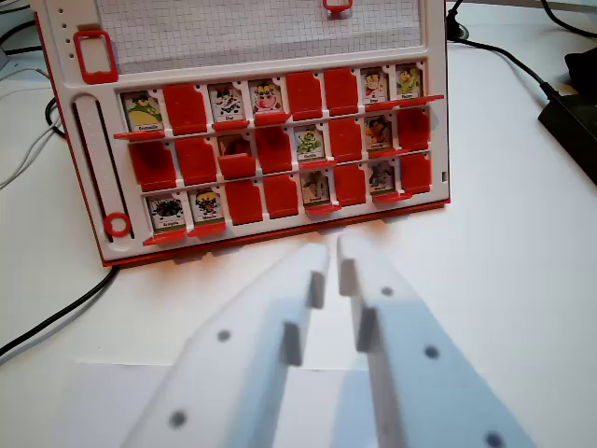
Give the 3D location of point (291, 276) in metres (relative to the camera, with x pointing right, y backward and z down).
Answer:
(-0.003, -0.086, 0.017)

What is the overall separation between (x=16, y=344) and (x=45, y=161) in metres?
0.183

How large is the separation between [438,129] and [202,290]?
0.806ft

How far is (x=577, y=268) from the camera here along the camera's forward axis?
0.280 m

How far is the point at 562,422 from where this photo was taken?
21.2 centimetres

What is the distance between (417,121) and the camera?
0.284 m

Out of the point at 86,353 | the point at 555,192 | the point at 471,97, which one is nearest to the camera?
the point at 86,353

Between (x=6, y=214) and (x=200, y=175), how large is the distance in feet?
0.618

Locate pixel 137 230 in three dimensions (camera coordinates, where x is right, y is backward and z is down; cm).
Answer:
(-13.0, -25.6, 1.2)

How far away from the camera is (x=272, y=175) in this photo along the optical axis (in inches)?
10.59

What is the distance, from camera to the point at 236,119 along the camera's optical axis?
0.259 metres

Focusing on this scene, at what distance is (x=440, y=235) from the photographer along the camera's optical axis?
0.295 m

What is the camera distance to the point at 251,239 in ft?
0.910

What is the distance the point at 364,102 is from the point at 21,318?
31.9 cm

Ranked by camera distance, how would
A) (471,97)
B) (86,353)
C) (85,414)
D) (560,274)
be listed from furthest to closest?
1. (471,97)
2. (560,274)
3. (86,353)
4. (85,414)

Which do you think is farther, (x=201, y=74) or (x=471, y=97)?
(x=471, y=97)

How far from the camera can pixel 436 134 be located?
0.290 m

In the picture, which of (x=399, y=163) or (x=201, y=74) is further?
(x=399, y=163)

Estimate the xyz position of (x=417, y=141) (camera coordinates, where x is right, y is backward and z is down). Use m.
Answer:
(0.103, -0.288, -0.065)

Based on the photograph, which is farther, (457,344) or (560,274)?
(560,274)

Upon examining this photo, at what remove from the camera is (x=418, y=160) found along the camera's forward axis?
292mm

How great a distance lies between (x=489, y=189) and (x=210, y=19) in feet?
0.971

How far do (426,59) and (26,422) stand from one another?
0.395 metres
